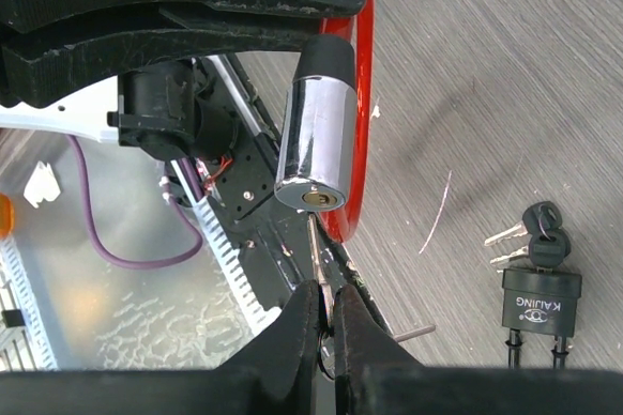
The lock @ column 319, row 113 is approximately 23 millimetres in width.
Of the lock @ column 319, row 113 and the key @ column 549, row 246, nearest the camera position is the lock.
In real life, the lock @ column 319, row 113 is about 63 millimetres long.
